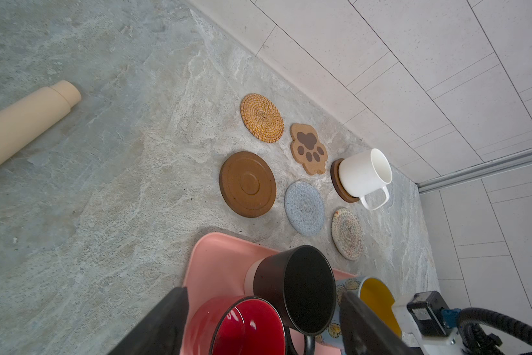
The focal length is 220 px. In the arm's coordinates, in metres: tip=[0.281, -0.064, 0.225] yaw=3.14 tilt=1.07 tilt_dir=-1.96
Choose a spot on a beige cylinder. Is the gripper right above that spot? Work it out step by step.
Beige cylinder: pixel (15, 127)
Spot straight below the gripper: (154, 297)
Error right in the picture ≈ -0.163 m
Error up in the picture ≈ 0.140 m
Picture right, in the arm's axes = (cos(yaw), sin(yaw)) = (cos(3.14), sin(3.14)) = (-1.000, 0.002)
Picture up, in the arm's axes = (-sin(yaw), cos(yaw)) = (-0.002, -1.000)
Move = error right × picture right + error up × picture up = -0.163 × (-1.000, 0.002) + 0.140 × (-0.002, -1.000) = (0.163, -0.140) m
Goal = tip + move = (0.281, -0.064) + (0.163, -0.140) = (0.444, -0.204) m
Length of the move = √(0.163² + (-0.140)²) = 0.215 m
Lined up (within 0.02 m)? 0.215 ≥ 0.02, so no
